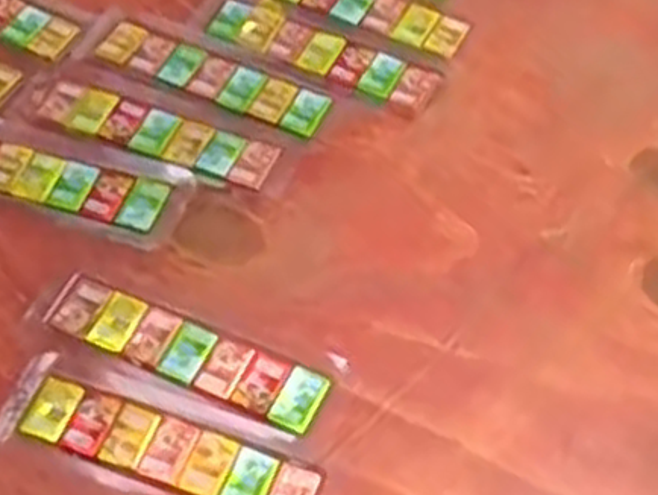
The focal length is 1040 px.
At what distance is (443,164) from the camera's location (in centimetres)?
48.7

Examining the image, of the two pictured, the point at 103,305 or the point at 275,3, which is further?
the point at 275,3

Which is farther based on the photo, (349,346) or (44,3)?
(44,3)

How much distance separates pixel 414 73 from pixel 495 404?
0.18 meters

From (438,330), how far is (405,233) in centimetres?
5.0

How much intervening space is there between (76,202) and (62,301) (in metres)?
0.05

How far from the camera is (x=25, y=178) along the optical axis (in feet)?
1.57

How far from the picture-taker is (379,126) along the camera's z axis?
0.50m

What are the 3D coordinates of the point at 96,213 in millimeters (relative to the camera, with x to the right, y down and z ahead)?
(-104, -15, 468)

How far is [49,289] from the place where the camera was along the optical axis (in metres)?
0.44

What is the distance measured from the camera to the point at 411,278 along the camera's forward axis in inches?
17.97

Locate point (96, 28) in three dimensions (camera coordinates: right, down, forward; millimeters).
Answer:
(-116, -109, 526)

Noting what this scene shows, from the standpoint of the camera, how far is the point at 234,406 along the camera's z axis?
1.359 ft

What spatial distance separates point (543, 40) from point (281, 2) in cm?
13.5

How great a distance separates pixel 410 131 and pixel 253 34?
9.6cm

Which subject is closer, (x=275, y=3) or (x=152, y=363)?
(x=152, y=363)

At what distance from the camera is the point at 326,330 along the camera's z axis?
44.4 centimetres

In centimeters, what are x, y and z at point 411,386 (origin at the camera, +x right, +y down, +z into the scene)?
(3.4, 5.7, 42.7)

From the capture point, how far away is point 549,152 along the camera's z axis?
492mm

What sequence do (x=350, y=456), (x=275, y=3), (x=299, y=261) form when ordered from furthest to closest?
1. (x=275, y=3)
2. (x=299, y=261)
3. (x=350, y=456)

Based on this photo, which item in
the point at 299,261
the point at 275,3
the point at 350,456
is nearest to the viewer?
the point at 350,456

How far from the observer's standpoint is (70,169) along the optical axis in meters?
0.48

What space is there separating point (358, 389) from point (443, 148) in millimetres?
133
